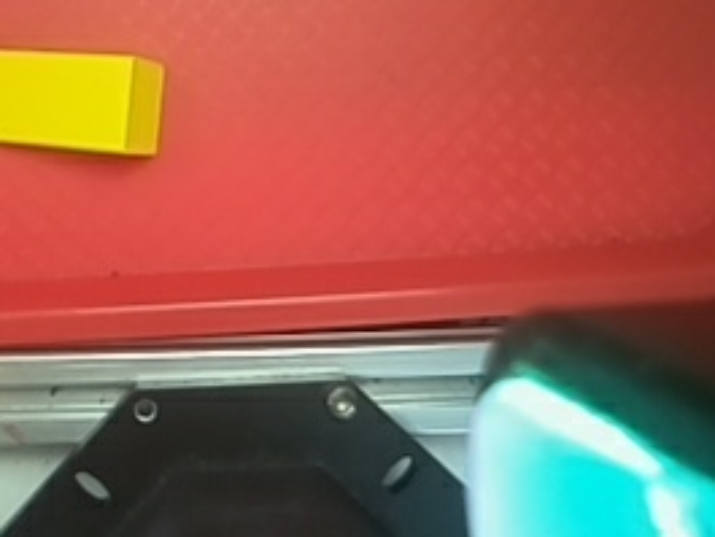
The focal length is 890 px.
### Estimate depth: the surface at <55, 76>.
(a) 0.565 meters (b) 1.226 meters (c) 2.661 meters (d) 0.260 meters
d

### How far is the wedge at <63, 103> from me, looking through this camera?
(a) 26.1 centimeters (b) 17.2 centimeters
a

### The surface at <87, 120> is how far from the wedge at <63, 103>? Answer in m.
0.009 meters

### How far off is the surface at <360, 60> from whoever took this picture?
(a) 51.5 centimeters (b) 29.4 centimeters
b

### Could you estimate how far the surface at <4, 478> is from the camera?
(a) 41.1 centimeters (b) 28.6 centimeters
b

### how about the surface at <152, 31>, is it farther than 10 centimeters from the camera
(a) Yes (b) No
a

